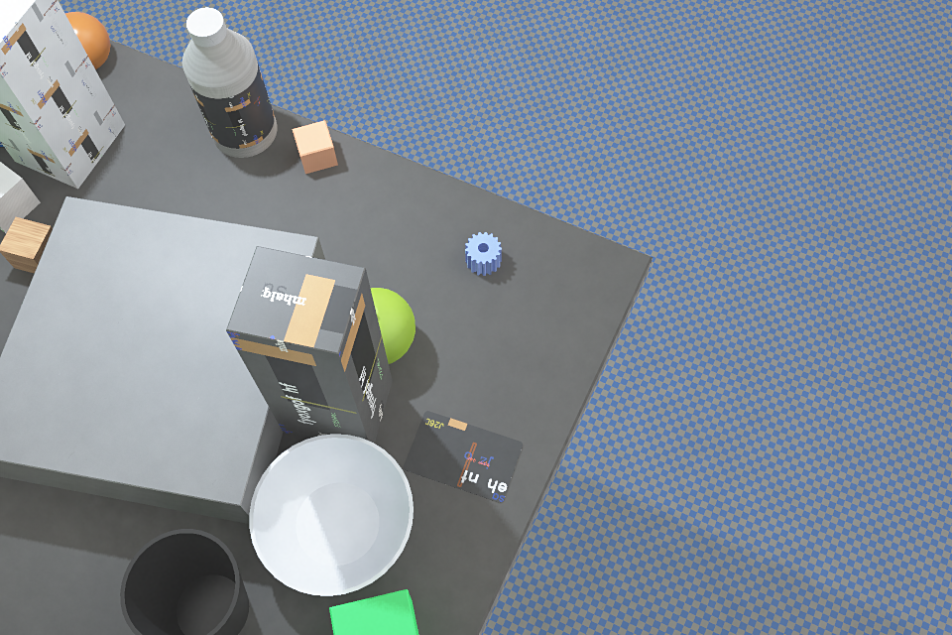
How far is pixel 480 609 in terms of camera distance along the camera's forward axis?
80.4cm

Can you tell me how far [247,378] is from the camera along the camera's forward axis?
0.823m

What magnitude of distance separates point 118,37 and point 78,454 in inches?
56.67

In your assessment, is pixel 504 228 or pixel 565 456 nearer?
pixel 504 228

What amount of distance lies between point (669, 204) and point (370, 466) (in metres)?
1.146

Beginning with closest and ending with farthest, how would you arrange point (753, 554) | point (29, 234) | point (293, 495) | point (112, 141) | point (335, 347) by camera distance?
point (335, 347)
point (293, 495)
point (29, 234)
point (112, 141)
point (753, 554)

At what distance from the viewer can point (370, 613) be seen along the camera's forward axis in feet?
2.473

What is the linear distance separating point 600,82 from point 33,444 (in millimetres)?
1400

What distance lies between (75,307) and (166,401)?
11.7cm

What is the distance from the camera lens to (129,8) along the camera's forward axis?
2055 millimetres

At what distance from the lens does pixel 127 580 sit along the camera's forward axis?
2.393 feet

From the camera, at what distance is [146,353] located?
0.833 m

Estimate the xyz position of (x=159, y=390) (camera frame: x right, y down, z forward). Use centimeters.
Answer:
(-24.8, 5.7, 82.0)

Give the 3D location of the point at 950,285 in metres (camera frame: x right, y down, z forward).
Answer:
(0.803, -0.055, 1.775)

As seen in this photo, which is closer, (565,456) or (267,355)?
(267,355)

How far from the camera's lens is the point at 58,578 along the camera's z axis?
2.686 feet

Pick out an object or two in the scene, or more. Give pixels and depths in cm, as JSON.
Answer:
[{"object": "cup", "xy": [183, 587], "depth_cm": 80.8}, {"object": "box", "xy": [312, 343], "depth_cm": 67.5}]

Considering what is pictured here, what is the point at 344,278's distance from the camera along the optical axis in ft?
2.278
